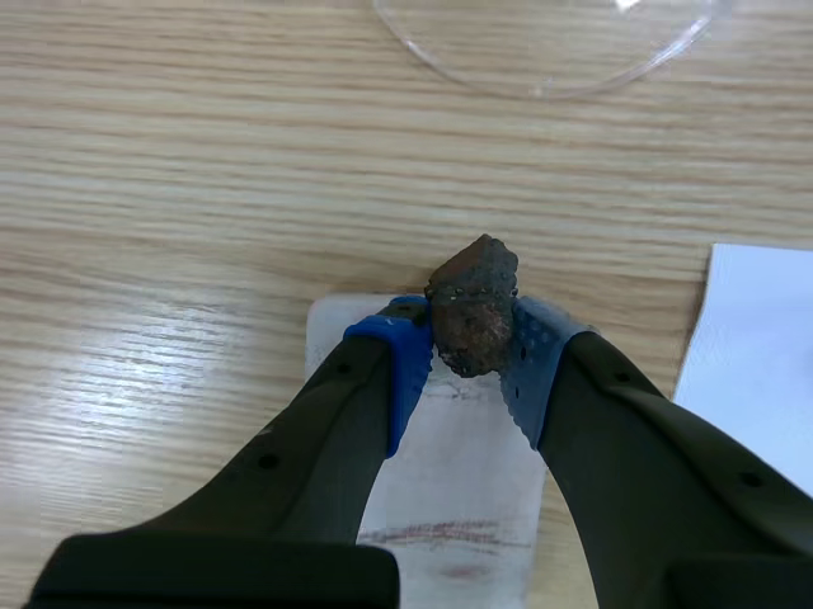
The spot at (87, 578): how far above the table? It's 8.9 centimetres up.
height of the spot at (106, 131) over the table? It's 0.0 centimetres up.
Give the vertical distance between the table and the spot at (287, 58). It's 0.0 centimetres up.
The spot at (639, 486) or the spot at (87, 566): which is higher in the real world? The spot at (87, 566) is higher.
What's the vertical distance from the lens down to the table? The camera is at 12.4 centimetres.
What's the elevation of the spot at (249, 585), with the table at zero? It's 8.8 centimetres up.
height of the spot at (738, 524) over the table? Its height is 6.5 centimetres.
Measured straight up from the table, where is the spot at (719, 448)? It's 5.0 centimetres up.
